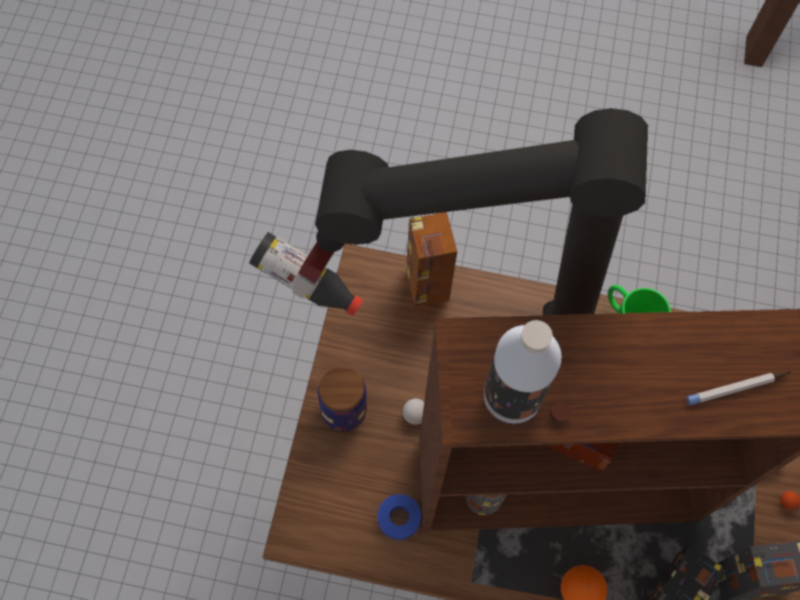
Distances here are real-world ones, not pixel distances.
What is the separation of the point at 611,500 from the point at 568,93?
1649 millimetres

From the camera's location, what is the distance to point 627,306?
1.71 meters

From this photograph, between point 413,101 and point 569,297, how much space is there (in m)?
1.68

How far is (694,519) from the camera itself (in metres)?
1.58

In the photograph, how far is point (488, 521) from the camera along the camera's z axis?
62.33 inches

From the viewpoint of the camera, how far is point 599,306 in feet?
5.75

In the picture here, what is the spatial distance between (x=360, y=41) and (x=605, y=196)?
6.814ft

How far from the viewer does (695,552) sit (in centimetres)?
150.7

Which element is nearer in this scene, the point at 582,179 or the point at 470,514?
the point at 582,179

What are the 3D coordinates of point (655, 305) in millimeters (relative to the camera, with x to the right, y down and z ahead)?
(437, 9, 1685)

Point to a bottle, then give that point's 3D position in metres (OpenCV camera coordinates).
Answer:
(289,264), at (-0.163, -0.052, 1.451)

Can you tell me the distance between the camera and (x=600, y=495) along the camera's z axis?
1.60m

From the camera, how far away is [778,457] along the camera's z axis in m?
1.25

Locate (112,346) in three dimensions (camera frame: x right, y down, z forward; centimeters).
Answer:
(-75.7, 12.2, 259.2)

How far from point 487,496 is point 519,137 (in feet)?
5.30

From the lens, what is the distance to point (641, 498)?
1.60 metres

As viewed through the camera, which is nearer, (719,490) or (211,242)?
(719,490)

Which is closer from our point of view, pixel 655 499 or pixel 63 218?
pixel 655 499
